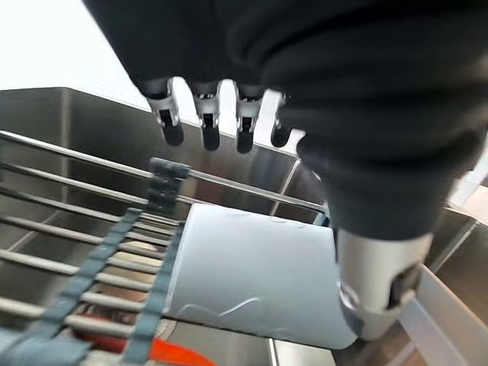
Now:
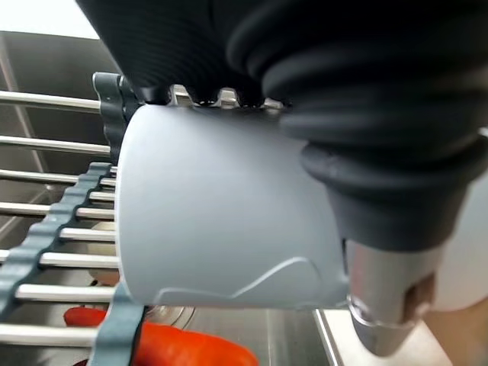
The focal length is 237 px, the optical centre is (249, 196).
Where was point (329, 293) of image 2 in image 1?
[272, 322]
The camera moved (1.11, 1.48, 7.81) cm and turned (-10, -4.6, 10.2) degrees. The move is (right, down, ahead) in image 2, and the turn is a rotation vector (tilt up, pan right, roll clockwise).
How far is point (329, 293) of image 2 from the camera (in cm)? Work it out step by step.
Match in image 1: (272, 322)
Lens distortion: small
Without the rotation = (272, 322) rotated by (10, 4.6, -10.2) degrees = (306, 267)
Shift in y = 267 - 293 = -26 px
Pixels from centre = 267 - 196 = 71 px
Depth = (focal length * move down - pixels from centre * move ahead) / shift = (237 * 1.48 - 71 * 7.81) / (-26) = (350.76 - 554.51) / (-26) = -203.75 / (-26) = 7.8 cm
